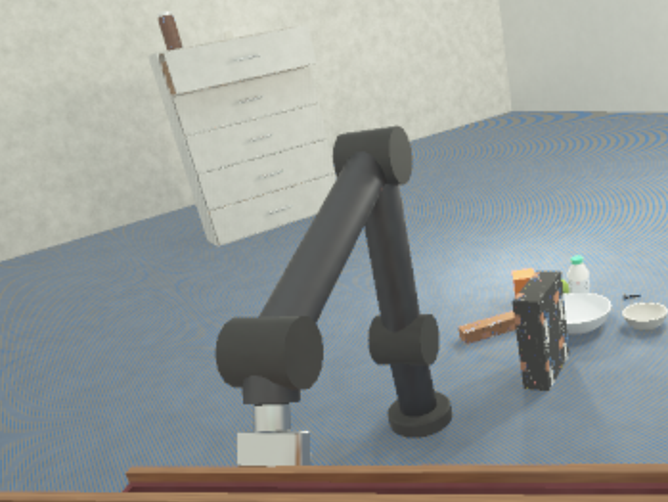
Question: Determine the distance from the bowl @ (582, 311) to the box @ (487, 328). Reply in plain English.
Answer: Between the bowl @ (582, 311) and the box @ (487, 328), the distance is 0.25 m.

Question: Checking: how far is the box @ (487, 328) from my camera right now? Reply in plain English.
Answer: The camera is separated from the box @ (487, 328) by 1.64 m.

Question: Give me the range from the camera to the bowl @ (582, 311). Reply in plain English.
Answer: The estimated depth of the bowl @ (582, 311) from the camera is 1.63 m.

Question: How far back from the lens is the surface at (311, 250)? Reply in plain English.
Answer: The estimated depth of the surface at (311, 250) from the camera is 1.02 m.

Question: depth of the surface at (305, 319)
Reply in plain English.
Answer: From the lens, the surface at (305, 319) is about 0.92 m away.

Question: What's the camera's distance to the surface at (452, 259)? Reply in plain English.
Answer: In this image, the depth of the surface at (452, 259) is roughly 2.27 m.

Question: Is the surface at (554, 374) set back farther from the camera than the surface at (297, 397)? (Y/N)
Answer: Y

